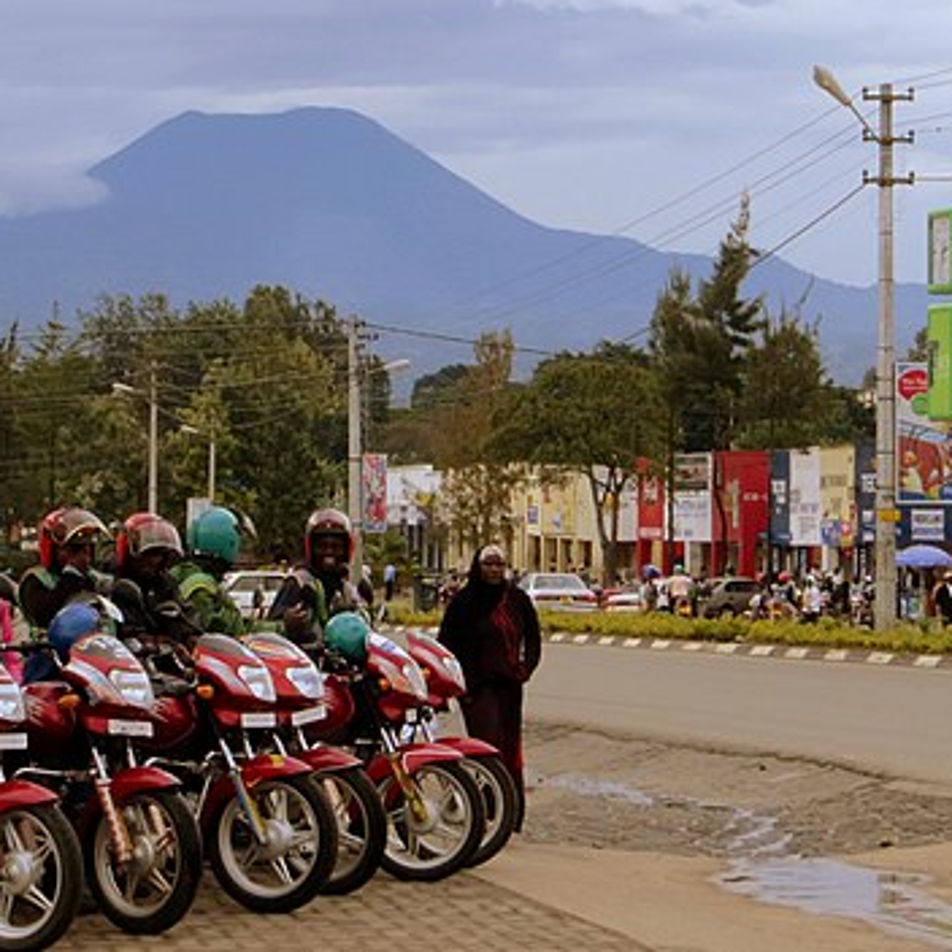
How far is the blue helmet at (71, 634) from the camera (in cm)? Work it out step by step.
Edges: (48, 648), (100, 607)
Real span ≈ 28.2 cm
Apparent span = sqrt((100 - 48)^2 + (648 - 607)^2) = 66 px
Focal length ≈ 2830 px
Depth = focal length * real span / apparent span = 2830 * 28.2 / 66 = 1209.2 cm
